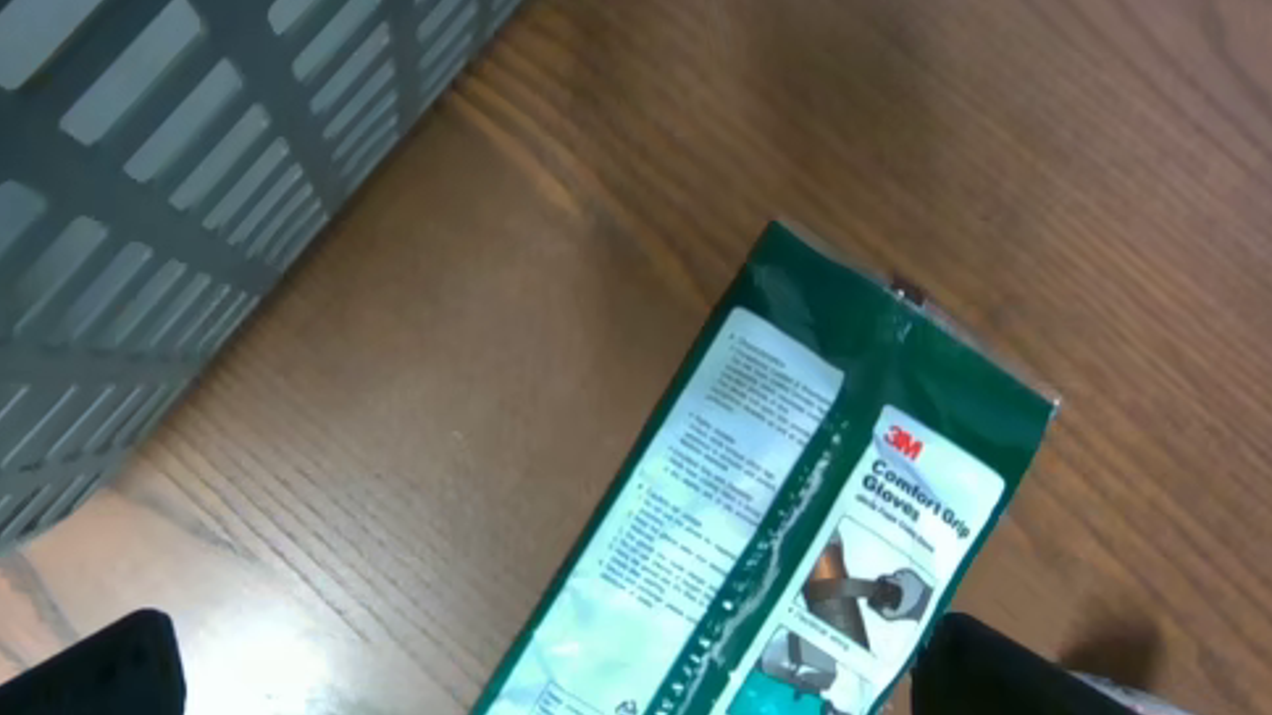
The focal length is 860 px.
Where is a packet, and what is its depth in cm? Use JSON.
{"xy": [813, 487], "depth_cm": 32.7}
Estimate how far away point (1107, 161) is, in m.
0.360
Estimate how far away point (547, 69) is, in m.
0.351
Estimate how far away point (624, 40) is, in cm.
35.4
